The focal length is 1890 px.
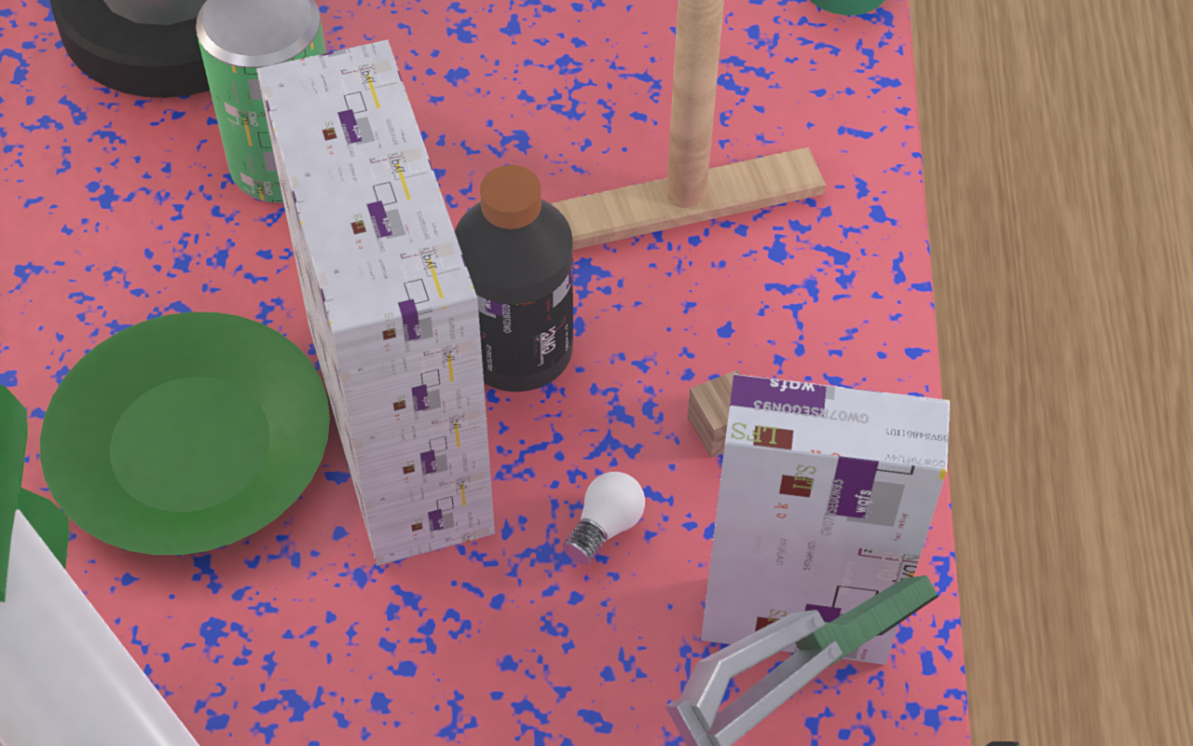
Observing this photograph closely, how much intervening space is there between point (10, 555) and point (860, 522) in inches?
14.20

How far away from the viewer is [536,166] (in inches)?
43.79

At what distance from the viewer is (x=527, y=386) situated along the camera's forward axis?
3.348 feet

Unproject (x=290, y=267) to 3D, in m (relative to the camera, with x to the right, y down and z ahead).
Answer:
(-0.173, -0.060, 1.070)

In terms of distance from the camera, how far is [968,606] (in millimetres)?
1879

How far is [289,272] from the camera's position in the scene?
1.07m

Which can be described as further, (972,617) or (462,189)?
(972,617)

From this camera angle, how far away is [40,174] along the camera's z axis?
110.6 cm

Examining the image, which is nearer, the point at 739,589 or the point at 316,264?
the point at 316,264

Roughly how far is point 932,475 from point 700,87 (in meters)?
0.30

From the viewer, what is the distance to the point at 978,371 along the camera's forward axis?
2.04 metres

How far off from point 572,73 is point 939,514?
36.3cm

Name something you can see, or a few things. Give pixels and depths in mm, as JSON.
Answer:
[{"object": "bulb", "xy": [605, 514], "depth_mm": 953}]

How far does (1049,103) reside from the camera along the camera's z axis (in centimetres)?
225.2

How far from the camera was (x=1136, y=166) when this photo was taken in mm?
2199

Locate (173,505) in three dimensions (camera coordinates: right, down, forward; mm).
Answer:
(-219, 69, 978)

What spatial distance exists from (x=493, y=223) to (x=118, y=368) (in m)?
0.23

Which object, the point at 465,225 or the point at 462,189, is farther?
the point at 462,189
